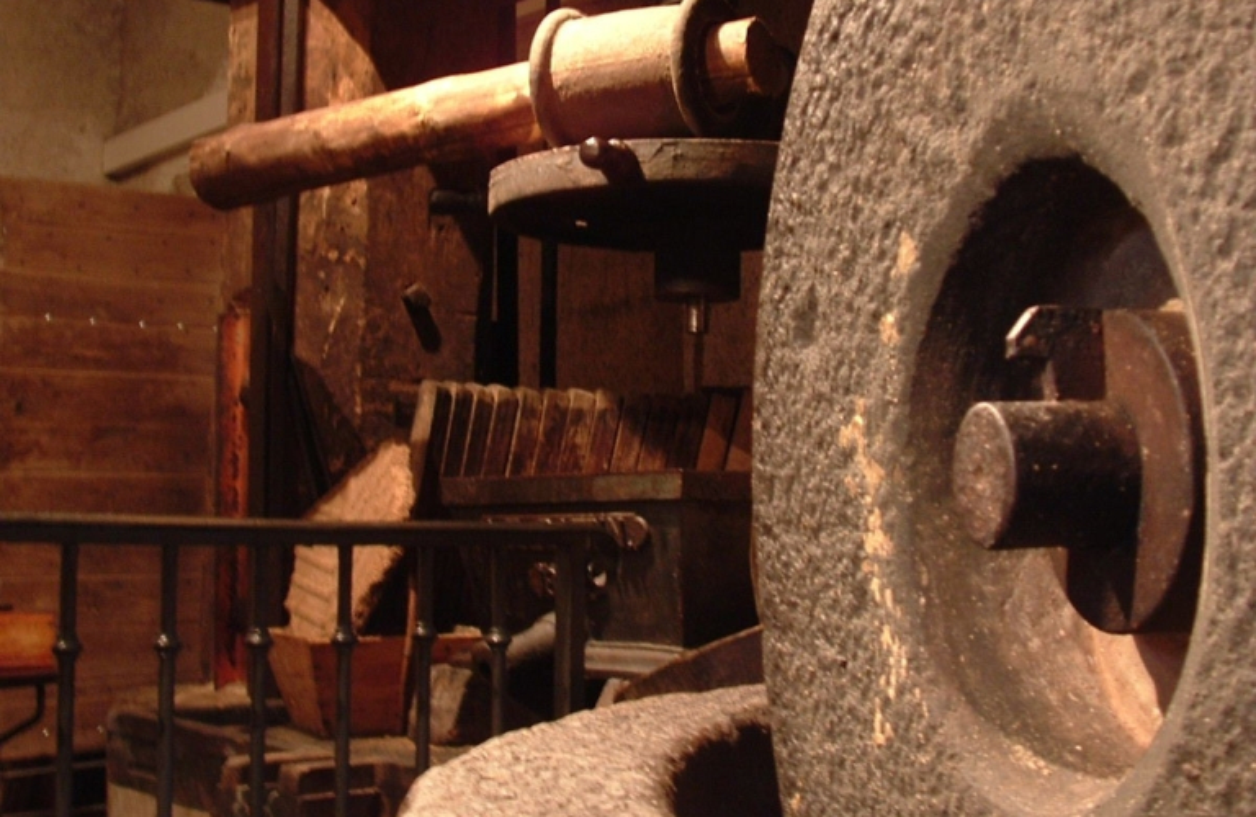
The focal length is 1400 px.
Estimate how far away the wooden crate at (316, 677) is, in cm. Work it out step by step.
Edges: (269, 666), (402, 666)
True size ≈ 34.9 cm
Apparent size = 402 − 269 = 133 px
Distance from the camera = focal length × true size ÷ apparent size = 1400 × 34.9 ÷ 133 = 367.4 cm
